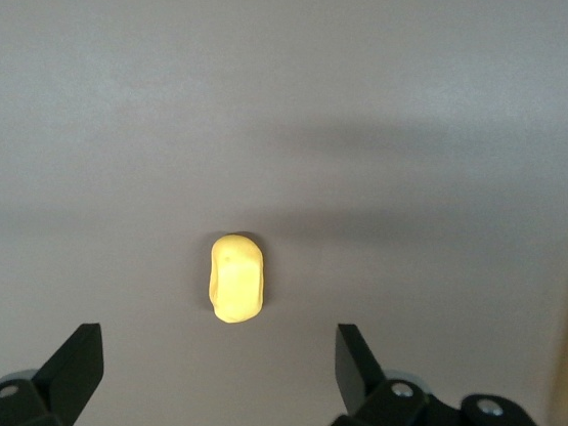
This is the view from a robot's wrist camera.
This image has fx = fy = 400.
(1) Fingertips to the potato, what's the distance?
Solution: ~0.219 m
